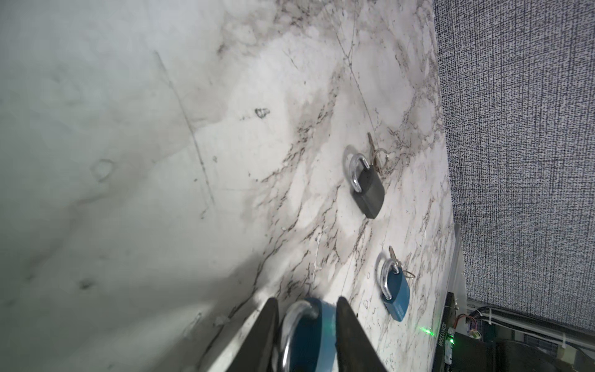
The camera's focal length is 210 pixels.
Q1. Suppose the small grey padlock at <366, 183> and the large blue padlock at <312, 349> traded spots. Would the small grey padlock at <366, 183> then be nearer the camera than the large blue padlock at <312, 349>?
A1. yes

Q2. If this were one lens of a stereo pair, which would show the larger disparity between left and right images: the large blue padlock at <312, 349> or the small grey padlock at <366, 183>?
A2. the large blue padlock

